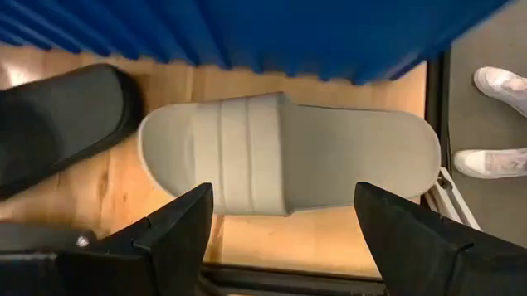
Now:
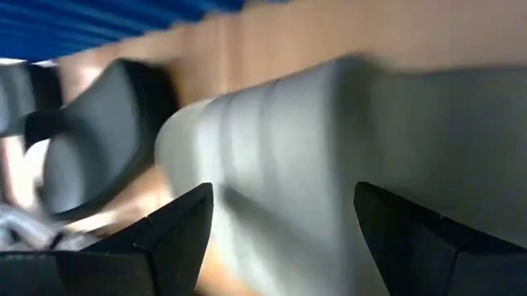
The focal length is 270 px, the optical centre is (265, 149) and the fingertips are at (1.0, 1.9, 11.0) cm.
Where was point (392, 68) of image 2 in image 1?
[291, 101]
